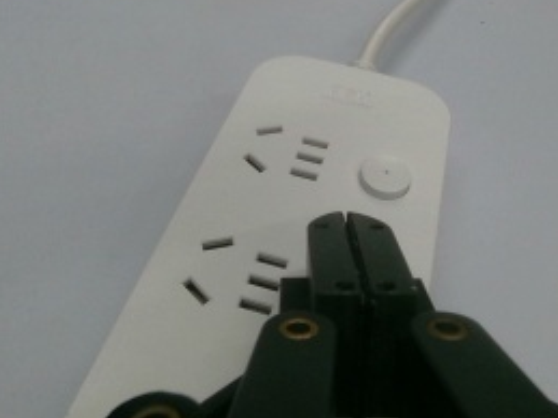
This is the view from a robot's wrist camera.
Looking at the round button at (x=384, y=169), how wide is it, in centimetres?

Around 1.4 centimetres.

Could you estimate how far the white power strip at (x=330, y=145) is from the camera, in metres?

Around 0.139 metres.

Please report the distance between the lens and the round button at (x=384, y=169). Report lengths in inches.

Around 5.2 inches.

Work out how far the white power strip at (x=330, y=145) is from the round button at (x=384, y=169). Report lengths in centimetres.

Around 1.8 centimetres.

